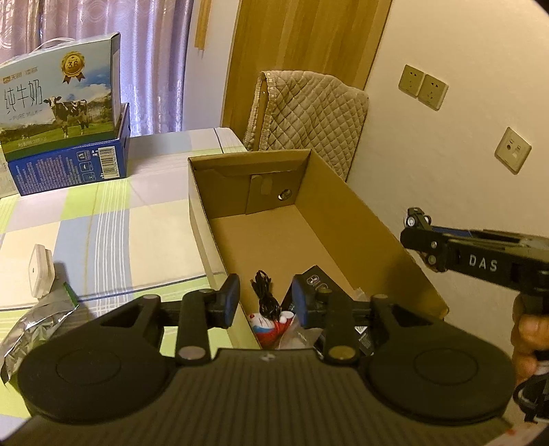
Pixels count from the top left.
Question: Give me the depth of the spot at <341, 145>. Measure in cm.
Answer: 86.7

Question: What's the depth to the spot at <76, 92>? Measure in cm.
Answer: 32.0

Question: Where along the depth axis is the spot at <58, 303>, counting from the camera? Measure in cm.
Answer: 23.8

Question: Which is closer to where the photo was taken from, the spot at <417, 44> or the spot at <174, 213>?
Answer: spot at <174, 213>

